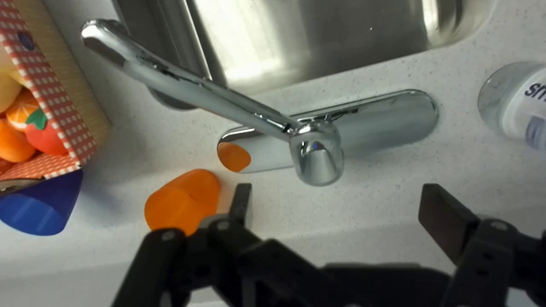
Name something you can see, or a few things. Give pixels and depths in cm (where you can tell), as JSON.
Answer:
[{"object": "blue cup", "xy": [43, 204]}, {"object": "handle", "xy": [318, 164], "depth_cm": 26.6}]

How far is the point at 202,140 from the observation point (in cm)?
39.5

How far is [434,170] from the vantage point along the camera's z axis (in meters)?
0.37

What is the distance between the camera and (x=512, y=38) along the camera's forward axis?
31.0 cm

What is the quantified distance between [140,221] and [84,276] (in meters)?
0.17

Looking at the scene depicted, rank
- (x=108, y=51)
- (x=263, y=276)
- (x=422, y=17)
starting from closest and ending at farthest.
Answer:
1. (x=263, y=276)
2. (x=108, y=51)
3. (x=422, y=17)

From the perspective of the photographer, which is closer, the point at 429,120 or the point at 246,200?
the point at 246,200

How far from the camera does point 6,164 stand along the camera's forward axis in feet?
1.31

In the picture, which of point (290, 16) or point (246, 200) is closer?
point (246, 200)

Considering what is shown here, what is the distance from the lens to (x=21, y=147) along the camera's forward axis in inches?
14.60

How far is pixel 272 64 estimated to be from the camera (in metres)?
0.37

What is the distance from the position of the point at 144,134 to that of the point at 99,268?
0.26 m

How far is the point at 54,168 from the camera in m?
0.33

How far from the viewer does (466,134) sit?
1.152ft

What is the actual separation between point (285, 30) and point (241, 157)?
15.9 cm

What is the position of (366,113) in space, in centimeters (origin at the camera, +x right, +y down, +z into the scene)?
(10.2, -4.6, 34.7)

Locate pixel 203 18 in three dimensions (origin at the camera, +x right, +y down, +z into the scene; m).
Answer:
(-0.084, -0.160, 0.370)

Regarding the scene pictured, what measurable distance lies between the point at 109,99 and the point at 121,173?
0.10 m
